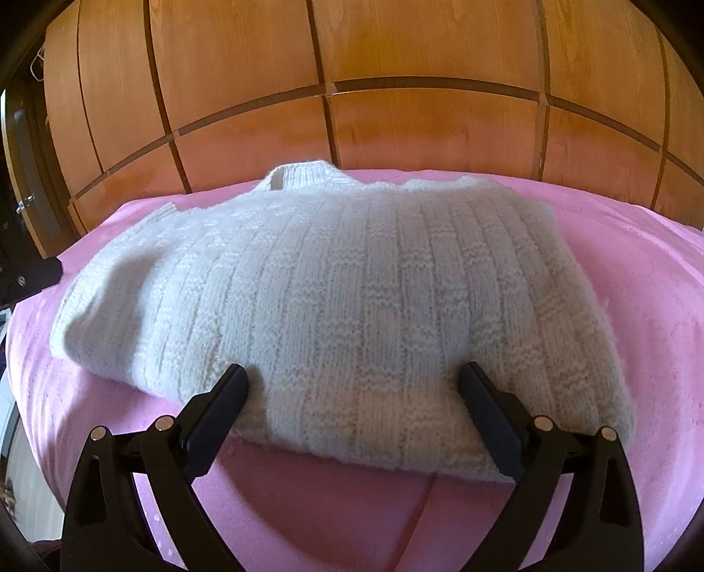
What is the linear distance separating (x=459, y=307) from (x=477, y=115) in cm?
42.3

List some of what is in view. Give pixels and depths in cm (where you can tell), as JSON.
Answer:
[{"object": "wooden panelled headboard", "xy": [396, 110], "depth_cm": 39.0}, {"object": "cream knitted sweater", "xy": [352, 282]}, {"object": "pink bedspread", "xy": [638, 282]}]

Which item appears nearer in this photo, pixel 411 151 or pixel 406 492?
pixel 406 492

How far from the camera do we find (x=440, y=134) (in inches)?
15.85

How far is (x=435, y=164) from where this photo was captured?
444 mm

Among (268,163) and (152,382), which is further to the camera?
(268,163)

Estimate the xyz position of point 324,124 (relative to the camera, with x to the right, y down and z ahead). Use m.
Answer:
(-0.052, -0.319, 0.435)

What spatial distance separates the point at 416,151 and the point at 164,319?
0.468 m

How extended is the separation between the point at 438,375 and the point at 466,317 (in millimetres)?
32

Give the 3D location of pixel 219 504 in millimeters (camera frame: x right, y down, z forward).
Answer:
(-65, 103, 90)

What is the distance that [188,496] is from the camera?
0.039 m

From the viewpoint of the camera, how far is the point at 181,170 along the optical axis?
0.540 meters

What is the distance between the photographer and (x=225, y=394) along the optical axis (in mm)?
90

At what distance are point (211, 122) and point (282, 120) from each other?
0.589ft

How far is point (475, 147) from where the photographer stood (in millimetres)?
398

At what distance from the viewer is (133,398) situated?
13.7 cm

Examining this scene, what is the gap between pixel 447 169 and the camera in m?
0.444

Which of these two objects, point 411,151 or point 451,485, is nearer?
point 451,485
